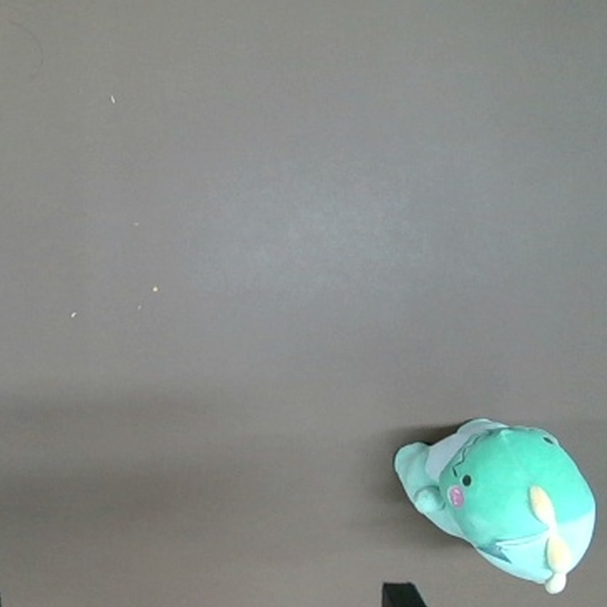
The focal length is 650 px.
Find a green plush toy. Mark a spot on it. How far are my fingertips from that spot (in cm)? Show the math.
Where the fingertips would meet: at (192, 597), depth: about 16.4 cm
Green plush toy: at (494, 484), depth: about 45.8 cm
Forward = object depth - fingertip depth = 45.8 - 16.4 = 29.4 cm
Right of the fingertips: about 19.6 cm
Down from the fingertips: about 2.7 cm
Distance = sqrt(forward^2 + right^2 + down^2) = sqrt(29.4^2 + 19.6^2 + 2.7^2) = 35.4 cm
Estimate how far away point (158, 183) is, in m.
0.601
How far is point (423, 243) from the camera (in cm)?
60.7
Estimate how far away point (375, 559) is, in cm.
63.9
